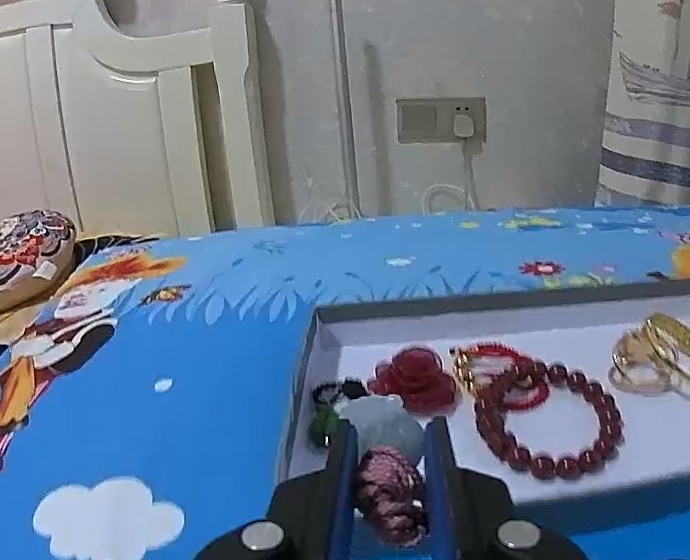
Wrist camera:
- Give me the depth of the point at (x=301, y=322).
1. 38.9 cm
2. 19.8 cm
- 1
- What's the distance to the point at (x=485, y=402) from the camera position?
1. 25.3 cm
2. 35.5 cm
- 1
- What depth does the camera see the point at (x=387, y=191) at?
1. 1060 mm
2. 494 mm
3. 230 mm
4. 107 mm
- 1
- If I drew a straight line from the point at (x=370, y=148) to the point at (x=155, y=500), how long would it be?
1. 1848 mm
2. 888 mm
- 2
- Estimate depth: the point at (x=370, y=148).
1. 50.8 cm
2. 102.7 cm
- 2
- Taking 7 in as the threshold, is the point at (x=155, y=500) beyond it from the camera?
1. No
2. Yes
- 2
